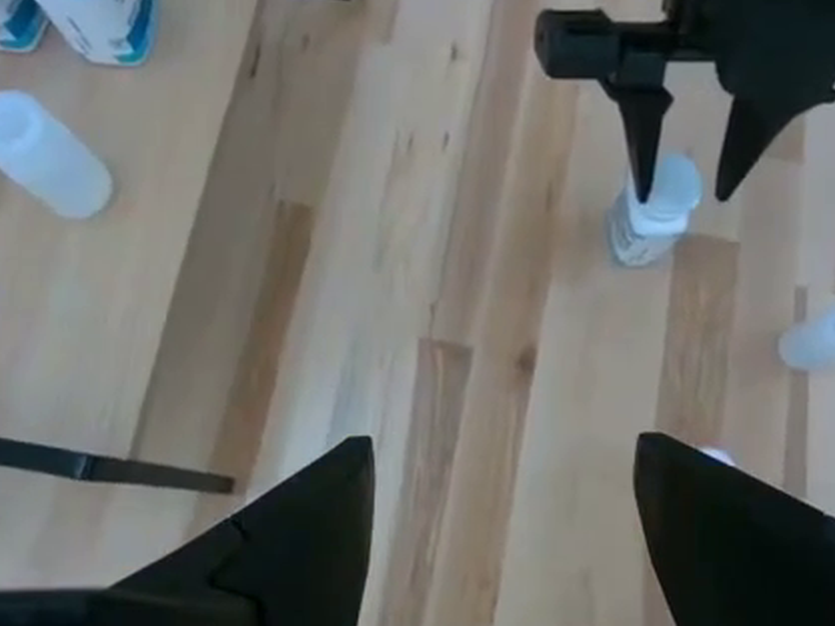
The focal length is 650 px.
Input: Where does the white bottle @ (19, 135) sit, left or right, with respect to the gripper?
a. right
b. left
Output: b. left
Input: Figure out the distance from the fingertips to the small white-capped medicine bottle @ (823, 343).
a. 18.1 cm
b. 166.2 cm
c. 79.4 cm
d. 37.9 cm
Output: d. 37.9 cm
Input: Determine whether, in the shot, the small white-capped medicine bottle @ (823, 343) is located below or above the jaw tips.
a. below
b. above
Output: b. above
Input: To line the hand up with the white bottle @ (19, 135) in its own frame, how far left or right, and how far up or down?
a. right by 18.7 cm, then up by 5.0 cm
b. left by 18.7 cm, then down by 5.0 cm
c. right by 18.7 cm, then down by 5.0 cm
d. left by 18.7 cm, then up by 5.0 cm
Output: d. left by 18.7 cm, then up by 5.0 cm
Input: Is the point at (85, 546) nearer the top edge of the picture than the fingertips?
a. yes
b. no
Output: b. no
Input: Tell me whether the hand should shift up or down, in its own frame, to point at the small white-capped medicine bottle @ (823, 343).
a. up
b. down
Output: b. down
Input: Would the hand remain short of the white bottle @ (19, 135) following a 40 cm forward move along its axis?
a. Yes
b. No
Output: b. No
